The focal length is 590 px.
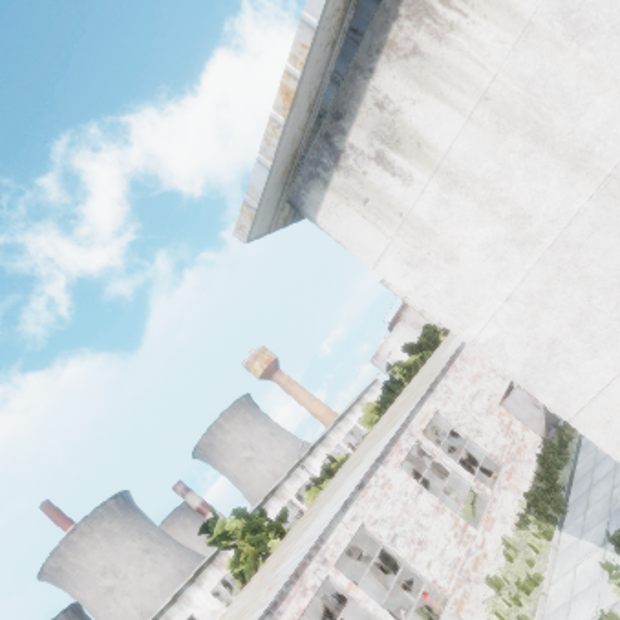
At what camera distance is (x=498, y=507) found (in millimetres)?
18600

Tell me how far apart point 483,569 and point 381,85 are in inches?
599

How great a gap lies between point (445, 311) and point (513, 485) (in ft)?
51.7

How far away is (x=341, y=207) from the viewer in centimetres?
657

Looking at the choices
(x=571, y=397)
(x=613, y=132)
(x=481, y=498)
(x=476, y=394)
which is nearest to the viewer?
(x=613, y=132)

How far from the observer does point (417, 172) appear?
5.95 metres

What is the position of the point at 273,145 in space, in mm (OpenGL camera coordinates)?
(-312, 1653, -6036)

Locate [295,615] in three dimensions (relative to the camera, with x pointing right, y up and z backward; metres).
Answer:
(-0.23, -7.01, -13.55)

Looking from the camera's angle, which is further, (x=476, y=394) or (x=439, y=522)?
(x=476, y=394)

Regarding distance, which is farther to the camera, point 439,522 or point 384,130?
point 439,522

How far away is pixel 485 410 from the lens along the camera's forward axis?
22213 mm

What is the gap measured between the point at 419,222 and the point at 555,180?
4.80ft

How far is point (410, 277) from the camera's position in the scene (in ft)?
21.0

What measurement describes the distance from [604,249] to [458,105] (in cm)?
197

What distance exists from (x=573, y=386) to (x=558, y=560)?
398 inches

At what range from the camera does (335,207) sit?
660 cm

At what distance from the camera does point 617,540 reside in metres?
11.4

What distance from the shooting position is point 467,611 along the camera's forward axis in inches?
601

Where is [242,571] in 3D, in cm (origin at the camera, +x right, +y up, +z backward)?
(-342, -1439, -3297)

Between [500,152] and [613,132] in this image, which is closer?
[613,132]

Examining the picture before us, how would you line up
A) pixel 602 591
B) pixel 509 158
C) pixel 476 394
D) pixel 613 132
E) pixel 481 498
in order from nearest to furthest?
pixel 613 132
pixel 509 158
pixel 602 591
pixel 481 498
pixel 476 394

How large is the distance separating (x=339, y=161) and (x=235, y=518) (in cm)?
3087

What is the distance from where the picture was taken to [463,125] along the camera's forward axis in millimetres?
5533
